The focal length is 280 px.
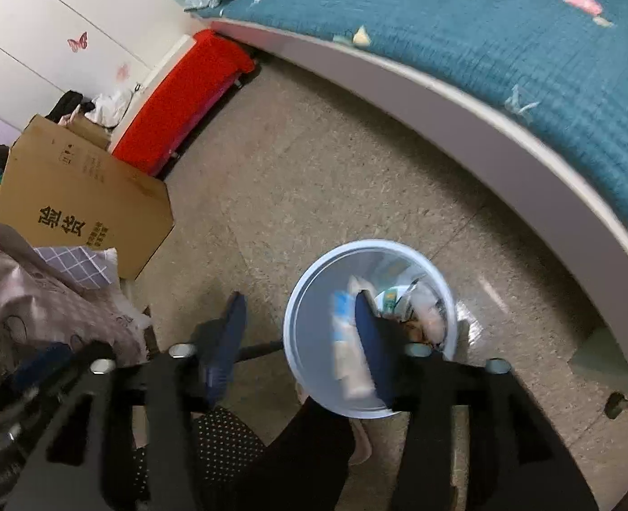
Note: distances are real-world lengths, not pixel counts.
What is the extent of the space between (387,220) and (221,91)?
1.035 meters

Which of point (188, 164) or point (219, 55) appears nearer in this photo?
point (219, 55)

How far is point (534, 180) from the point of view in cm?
19.3

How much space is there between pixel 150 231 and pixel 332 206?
832 millimetres

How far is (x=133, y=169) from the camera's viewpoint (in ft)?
3.596

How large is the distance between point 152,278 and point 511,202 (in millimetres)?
1303

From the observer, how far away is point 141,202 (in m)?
1.012

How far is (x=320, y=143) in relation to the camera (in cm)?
81.8

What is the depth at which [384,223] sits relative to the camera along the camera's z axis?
65.2 cm

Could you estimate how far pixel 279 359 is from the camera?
696mm

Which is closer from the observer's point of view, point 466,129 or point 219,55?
point 466,129

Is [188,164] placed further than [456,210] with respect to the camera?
Yes

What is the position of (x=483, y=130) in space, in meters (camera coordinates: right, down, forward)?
(0.167, -0.116, 0.212)

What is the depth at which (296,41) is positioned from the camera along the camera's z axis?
0.412 meters

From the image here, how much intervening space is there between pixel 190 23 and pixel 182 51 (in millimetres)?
329

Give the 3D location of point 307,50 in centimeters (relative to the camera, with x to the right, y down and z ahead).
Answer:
(-0.8, -38.1, 41.8)

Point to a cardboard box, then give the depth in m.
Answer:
[82,202], 0.794 m

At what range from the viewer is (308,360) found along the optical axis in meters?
0.402
